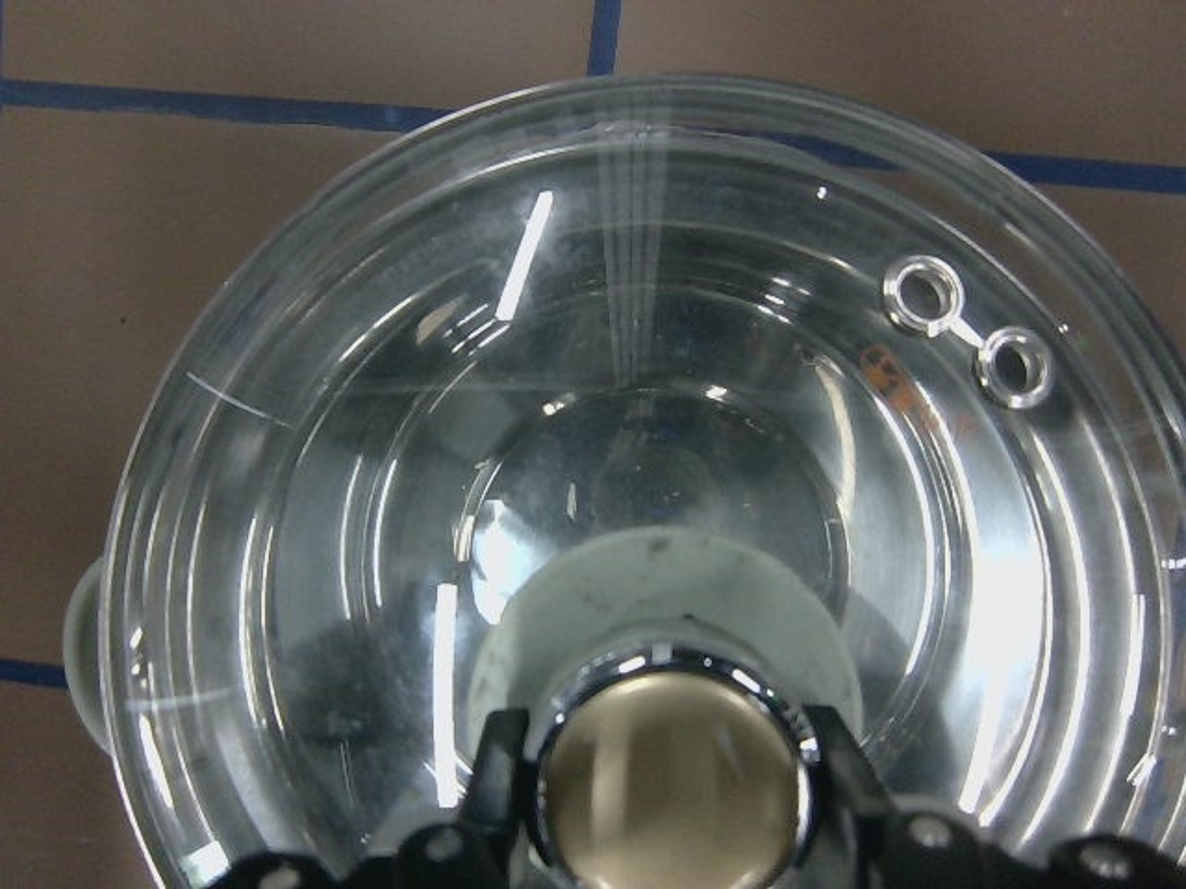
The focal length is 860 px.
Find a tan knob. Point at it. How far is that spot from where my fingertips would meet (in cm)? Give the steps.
Where the fingertips would meet: pixel (660, 754), depth ≈ 16.0 cm
Tan knob: pixel (669, 773), depth ≈ 12.5 cm
Forward = object depth − fingertip depth = 12.5 − 16.0 = -3.5 cm
Right of the fingertips ≈ -0.1 cm
Down from the fingertips ≈ -1.0 cm
Distance = √(forward² + right² + down²) = √((-3.5)² + (-0.1)² + (-1.0)²) = 3.6 cm
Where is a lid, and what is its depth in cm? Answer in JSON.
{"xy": [373, 380], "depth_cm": 22.8}
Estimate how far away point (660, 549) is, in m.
0.15
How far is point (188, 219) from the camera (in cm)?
33.8
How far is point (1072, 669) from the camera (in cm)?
20.0
